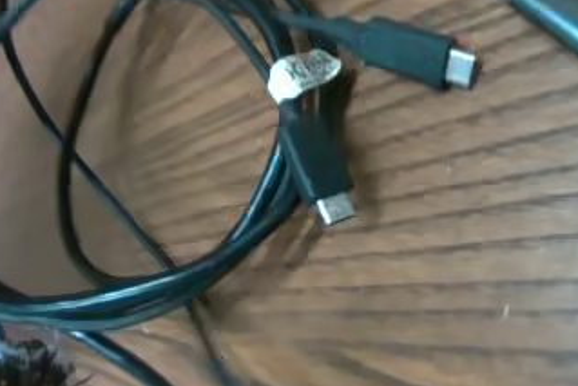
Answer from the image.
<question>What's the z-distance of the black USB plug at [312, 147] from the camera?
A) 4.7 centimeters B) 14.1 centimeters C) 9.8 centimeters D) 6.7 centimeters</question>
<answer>B)</answer>
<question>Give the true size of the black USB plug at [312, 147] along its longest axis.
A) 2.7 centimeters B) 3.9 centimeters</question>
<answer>A)</answer>
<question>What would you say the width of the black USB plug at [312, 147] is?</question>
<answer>1.3 centimeters</answer>
